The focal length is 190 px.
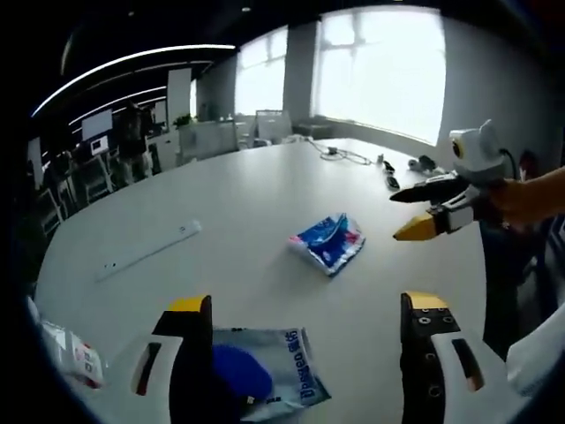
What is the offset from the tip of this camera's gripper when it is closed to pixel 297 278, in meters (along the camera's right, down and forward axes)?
(-0.005, 0.045, 0.162)

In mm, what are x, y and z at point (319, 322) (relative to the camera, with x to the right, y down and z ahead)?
(23, 140, 222)

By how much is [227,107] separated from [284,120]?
290.7cm

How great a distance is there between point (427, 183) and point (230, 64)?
16.585ft

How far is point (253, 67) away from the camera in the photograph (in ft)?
9.172

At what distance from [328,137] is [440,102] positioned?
4.775 ft

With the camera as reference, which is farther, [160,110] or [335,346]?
[160,110]

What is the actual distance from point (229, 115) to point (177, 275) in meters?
4.723

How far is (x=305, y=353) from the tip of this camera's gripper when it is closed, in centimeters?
10.7

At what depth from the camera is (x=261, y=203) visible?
482 millimetres

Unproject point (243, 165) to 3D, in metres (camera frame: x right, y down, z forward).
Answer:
(-0.251, -0.226, 0.756)

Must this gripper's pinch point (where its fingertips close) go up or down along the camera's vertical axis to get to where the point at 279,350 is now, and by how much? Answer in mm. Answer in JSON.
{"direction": "down", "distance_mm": 104}

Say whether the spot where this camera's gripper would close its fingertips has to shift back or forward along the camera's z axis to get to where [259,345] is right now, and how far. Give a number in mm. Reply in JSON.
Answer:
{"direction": "forward", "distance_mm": 56}

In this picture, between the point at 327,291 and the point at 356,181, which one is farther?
the point at 356,181

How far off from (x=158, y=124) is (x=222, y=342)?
577.8cm

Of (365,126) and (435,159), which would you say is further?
(365,126)

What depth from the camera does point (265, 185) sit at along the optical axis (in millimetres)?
584

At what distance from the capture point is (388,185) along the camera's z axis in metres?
0.666

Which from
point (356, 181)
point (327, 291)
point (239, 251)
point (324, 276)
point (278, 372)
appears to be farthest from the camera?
point (356, 181)

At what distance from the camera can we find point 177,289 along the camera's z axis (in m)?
0.237

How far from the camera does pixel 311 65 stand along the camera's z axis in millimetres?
2011

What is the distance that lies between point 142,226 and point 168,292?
0.841 feet

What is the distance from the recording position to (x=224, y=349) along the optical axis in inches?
6.55

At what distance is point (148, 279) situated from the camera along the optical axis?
237 mm

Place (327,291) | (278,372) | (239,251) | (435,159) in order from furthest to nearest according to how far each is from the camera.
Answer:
(435,159) > (239,251) > (327,291) > (278,372)

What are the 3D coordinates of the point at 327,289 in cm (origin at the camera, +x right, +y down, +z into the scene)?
(3.9, 10.9, 27.1)

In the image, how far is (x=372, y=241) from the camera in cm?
37.5
